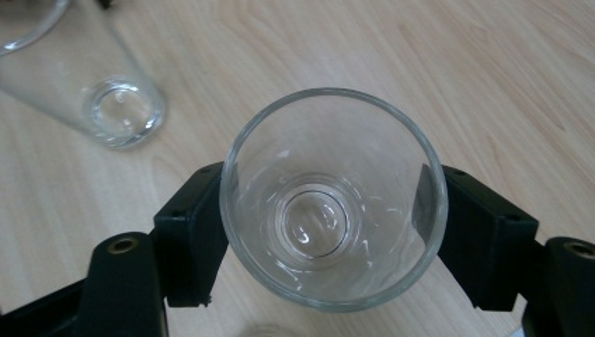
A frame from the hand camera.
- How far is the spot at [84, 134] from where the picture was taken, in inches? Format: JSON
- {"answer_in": 8.4}
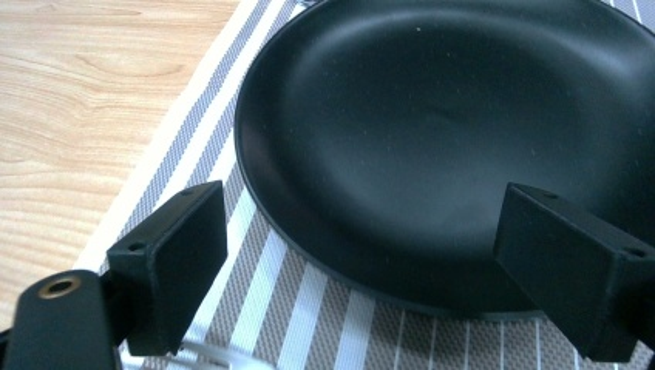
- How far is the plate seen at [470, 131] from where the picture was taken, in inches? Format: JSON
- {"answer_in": 6.9}
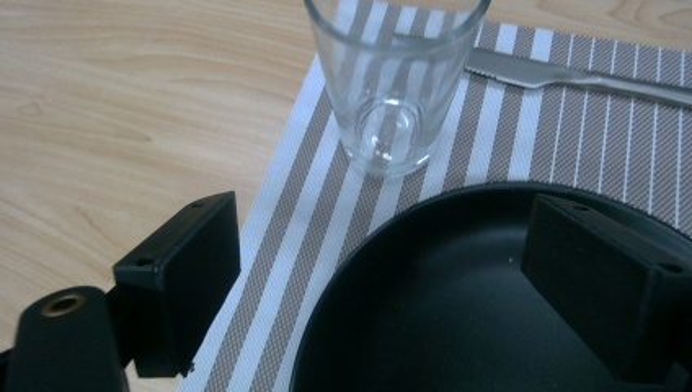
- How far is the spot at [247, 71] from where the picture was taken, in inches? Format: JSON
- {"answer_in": 9.8}
